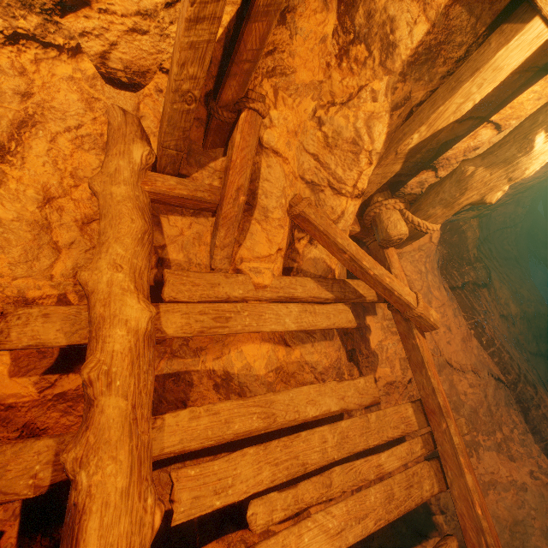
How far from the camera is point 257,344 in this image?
236cm

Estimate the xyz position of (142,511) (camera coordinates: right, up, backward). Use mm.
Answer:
(-596, -1077, -1242)

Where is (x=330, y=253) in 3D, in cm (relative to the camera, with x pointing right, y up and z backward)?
(54, 20, -263)

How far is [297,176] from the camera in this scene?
2.66 m

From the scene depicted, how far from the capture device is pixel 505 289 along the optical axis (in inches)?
207

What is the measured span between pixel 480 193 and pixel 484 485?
3.31 metres

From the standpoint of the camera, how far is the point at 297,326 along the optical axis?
242cm

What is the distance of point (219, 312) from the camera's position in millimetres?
2123

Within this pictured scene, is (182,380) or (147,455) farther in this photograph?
(182,380)

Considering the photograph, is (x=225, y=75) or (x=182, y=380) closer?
(x=225, y=75)

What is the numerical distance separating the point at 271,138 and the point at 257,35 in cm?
65

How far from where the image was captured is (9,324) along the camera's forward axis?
4.95ft

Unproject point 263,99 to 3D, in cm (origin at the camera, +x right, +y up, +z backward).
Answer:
(-8, 124, -195)

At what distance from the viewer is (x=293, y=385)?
2582mm

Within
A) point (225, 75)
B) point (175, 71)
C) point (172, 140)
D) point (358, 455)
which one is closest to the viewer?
point (175, 71)

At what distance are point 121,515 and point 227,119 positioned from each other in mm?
2316

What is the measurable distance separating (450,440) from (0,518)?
3.16 metres

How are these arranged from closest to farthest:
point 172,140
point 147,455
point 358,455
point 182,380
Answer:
point 147,455
point 172,140
point 182,380
point 358,455

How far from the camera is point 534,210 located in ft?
20.5

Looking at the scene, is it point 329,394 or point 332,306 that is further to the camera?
point 332,306

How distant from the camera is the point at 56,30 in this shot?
164 cm

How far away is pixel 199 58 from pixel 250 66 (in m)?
0.37

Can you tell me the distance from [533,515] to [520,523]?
0.19 m
